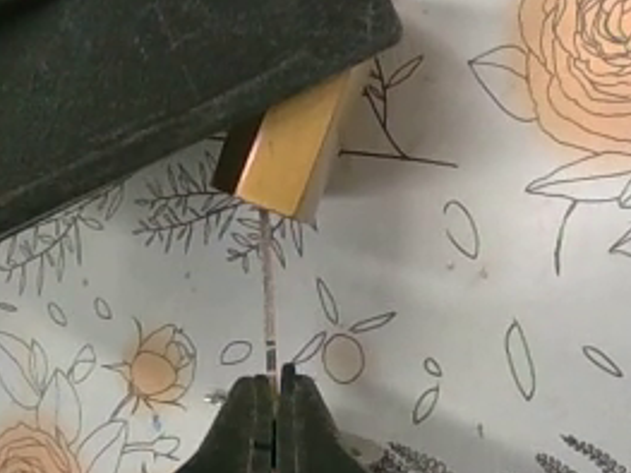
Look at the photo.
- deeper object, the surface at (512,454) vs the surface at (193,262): the surface at (193,262)
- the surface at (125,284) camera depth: 20.9 centimeters
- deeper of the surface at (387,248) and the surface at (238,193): the surface at (387,248)
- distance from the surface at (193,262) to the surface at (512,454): 7.8 centimeters
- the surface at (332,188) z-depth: 18.0 centimeters
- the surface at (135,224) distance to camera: 20.8 centimeters
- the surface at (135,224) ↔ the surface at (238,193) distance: 9.4 centimeters
